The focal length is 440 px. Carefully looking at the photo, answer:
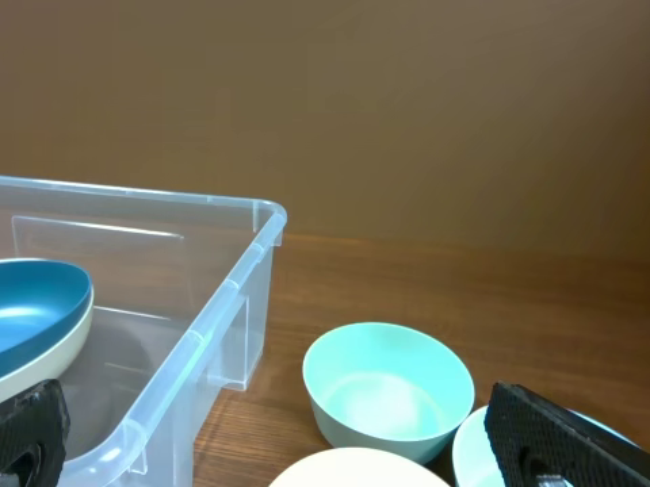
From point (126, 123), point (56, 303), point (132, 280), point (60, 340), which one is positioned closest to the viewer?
point (60, 340)

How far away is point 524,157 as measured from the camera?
57.7cm

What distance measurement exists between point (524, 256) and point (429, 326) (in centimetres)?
24.0

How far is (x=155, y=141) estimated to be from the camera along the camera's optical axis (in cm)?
59.7

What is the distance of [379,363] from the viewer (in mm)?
372

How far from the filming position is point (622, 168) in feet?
1.89

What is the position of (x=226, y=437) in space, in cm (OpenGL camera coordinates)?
(-7.1, -14.0, -31.1)

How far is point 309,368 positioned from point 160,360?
14.4cm

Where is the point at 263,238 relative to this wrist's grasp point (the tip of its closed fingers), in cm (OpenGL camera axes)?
(-3.6, 3.8, -21.5)

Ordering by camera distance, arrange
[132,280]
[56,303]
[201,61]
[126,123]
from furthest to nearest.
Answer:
[126,123]
[201,61]
[132,280]
[56,303]

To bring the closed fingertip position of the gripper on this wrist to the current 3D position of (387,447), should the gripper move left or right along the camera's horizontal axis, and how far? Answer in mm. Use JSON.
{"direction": "right", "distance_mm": 46}

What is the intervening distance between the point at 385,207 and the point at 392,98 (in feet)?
0.48

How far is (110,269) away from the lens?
417 mm

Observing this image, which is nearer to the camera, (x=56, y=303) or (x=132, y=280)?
(x=56, y=303)

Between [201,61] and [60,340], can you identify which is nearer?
[60,340]

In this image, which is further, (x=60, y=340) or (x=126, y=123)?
(x=126, y=123)

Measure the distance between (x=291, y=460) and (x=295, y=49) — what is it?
454 mm

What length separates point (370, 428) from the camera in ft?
1.07

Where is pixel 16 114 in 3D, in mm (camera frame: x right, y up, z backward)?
(-443, 187, -592)

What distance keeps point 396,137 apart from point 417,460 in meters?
0.40

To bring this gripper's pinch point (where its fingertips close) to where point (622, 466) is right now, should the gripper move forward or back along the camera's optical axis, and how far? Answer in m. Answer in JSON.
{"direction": "back", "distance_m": 0.030}

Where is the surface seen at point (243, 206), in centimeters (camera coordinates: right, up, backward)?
(-7.0, 3.2, -37.0)

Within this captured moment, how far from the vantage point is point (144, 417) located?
161 millimetres

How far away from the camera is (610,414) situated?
1.187 ft

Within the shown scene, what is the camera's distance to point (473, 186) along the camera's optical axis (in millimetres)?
598

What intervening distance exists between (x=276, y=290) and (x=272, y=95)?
0.25 meters

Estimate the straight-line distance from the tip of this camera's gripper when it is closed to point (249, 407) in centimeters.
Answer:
26.7
